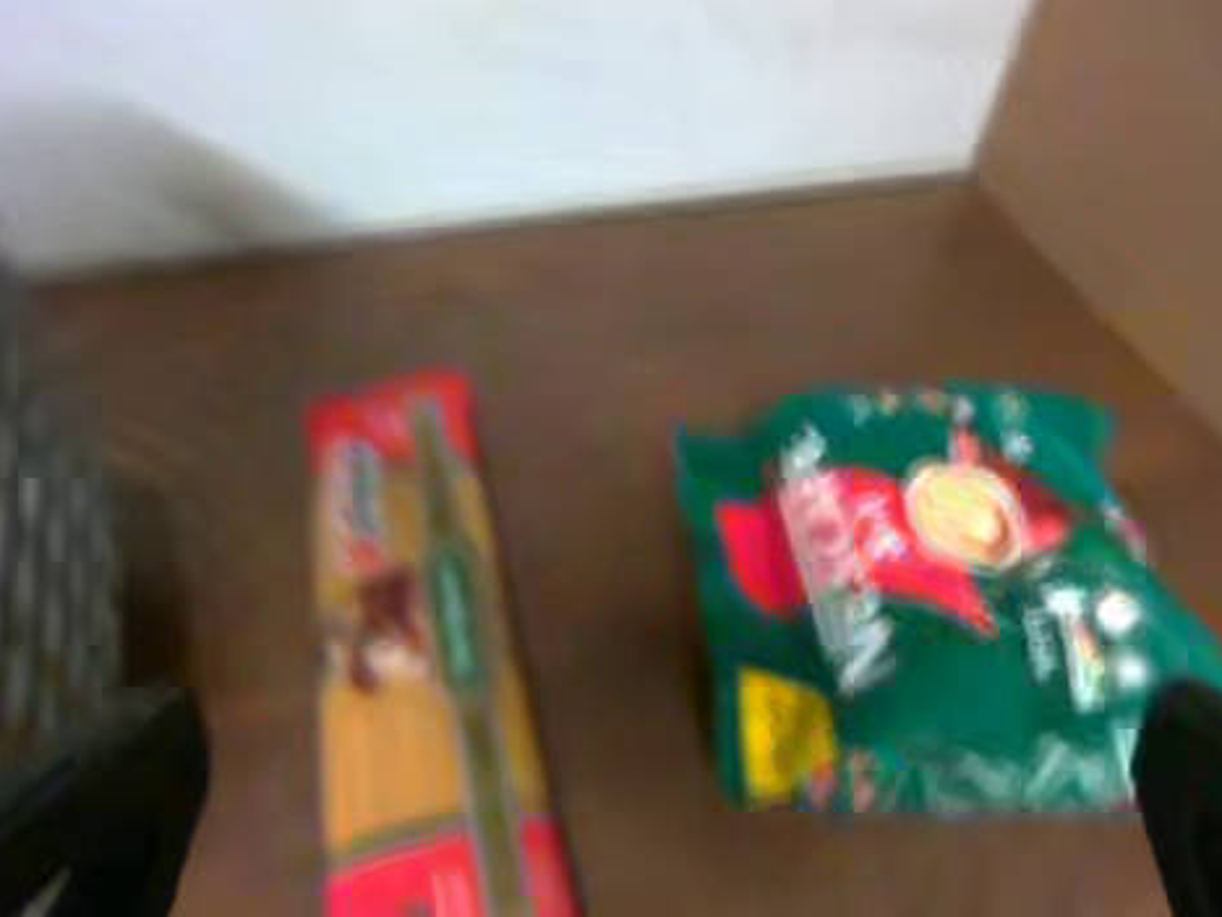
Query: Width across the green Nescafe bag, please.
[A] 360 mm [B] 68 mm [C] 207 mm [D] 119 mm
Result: C
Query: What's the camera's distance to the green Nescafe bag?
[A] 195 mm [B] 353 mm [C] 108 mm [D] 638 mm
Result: B
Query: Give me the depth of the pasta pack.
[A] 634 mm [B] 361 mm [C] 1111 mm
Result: B
